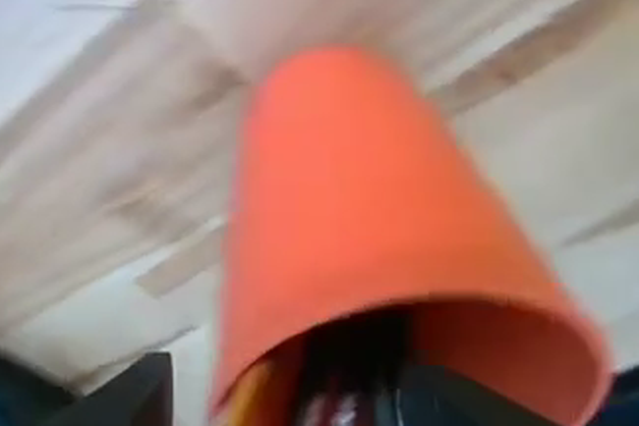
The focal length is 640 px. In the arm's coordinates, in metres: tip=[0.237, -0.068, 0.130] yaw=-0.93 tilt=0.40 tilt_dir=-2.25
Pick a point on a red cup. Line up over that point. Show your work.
Red cup: pixel (382, 260)
Going straight down, the gripper lands at: (268, 306)
Error right in the image ≈ 0.020 m
Error up in the image ≈ 0.014 m
Image right, in the arm's axes = (cos(yaw), sin(yaw)) = (cos(-0.93), sin(-0.93)) = (0.598, -0.802)
Image up, in the arm's axes = (-sin(yaw), cos(yaw)) = (0.802, 0.598)
Move = error right · image right + error up · image up = 0.020 · (0.598, -0.802) + 0.014 · (0.802, 0.598) = (0.023, -0.008) m
New position = tip + move = (0.237, -0.068) + (0.023, -0.008) = (0.260, -0.076) m
Length of the move = √(0.023² + (-0.008)²) = 0.024 m
Lined up already (within 0.02 m)? 0.024 ≥ 0.02, so no
